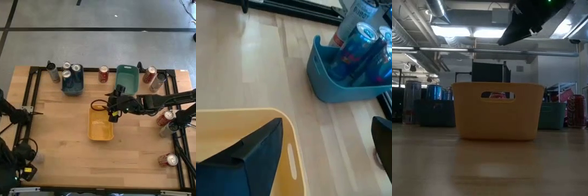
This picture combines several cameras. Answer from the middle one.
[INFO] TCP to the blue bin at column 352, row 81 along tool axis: 13.1 in
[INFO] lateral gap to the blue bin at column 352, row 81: 3.6 in right
